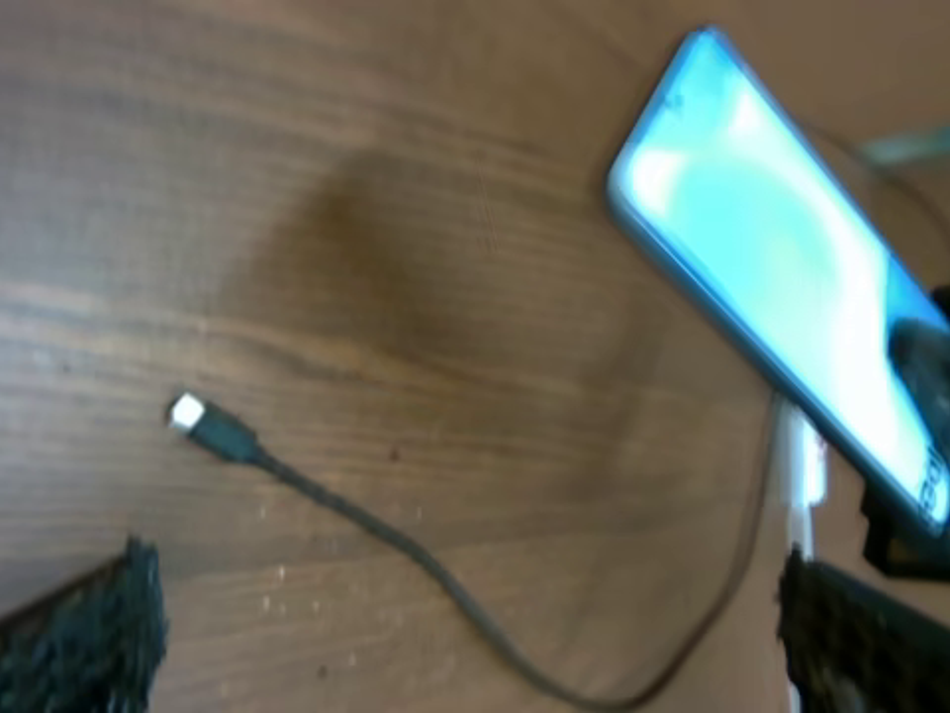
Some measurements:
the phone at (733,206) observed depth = 0.170 metres.
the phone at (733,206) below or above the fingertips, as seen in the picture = Above.
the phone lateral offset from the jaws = Right 0.069 metres.
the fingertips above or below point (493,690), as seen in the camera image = Above.
